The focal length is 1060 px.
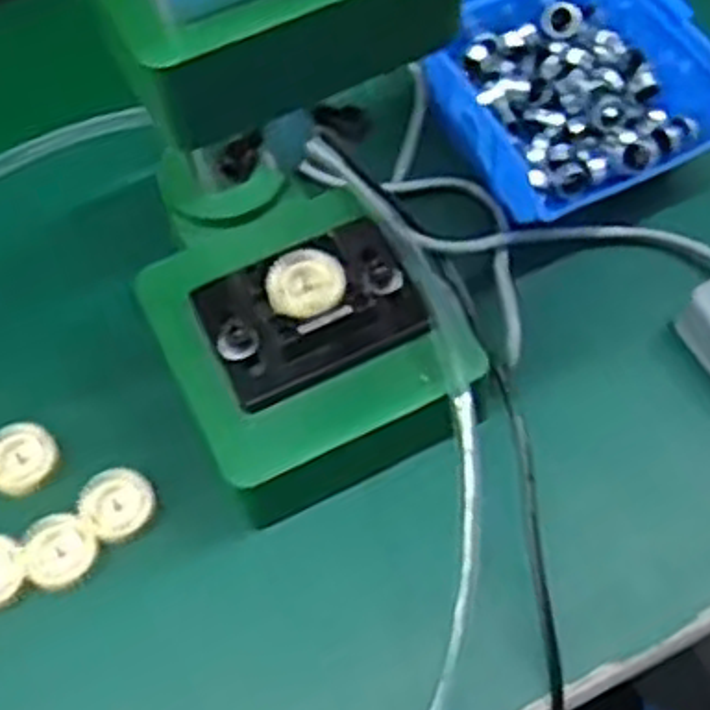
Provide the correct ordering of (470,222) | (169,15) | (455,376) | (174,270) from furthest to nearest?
1. (470,222)
2. (174,270)
3. (455,376)
4. (169,15)

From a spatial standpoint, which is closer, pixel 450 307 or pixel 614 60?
pixel 450 307

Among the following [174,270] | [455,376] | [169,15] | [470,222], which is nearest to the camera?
[169,15]

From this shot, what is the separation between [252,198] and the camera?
528mm

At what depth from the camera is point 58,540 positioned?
47.6 centimetres

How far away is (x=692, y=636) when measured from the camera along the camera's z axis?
448mm

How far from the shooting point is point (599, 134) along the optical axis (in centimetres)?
55.4

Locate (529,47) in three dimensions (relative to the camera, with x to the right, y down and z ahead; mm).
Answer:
(97, -170, 577)

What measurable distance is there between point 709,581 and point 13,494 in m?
0.32

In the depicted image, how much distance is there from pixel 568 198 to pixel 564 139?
0.109ft

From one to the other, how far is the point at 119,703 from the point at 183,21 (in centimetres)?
31.1

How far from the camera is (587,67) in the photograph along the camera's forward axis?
21.65 inches

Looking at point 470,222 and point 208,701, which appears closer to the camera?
point 208,701

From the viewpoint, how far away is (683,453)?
492 millimetres

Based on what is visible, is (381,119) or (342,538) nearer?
(342,538)

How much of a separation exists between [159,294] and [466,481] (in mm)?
171

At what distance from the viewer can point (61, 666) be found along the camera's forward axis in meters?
0.47

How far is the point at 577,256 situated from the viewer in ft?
1.74

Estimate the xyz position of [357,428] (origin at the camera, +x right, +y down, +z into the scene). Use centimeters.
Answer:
(0.1, 3.1, 45.3)

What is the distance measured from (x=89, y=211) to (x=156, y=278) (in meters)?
0.10

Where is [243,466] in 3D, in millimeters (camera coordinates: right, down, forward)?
(-47, 47, 449)

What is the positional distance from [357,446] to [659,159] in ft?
0.75

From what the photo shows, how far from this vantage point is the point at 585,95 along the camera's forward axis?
552 millimetres
